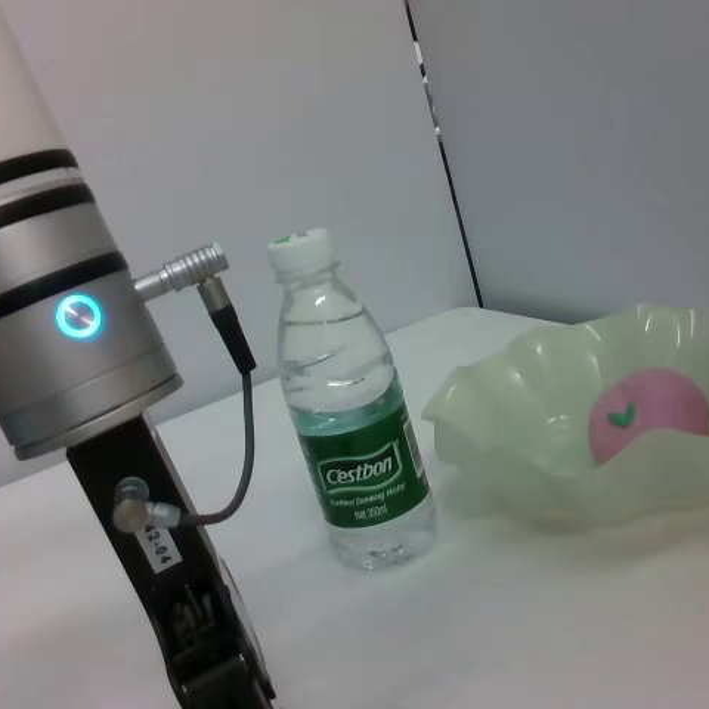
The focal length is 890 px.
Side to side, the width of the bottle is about 0.058 m.
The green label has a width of 0.057 m.
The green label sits 0.451 m from the camera.
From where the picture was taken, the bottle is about 0.441 m away.
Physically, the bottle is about 0.179 m in length.
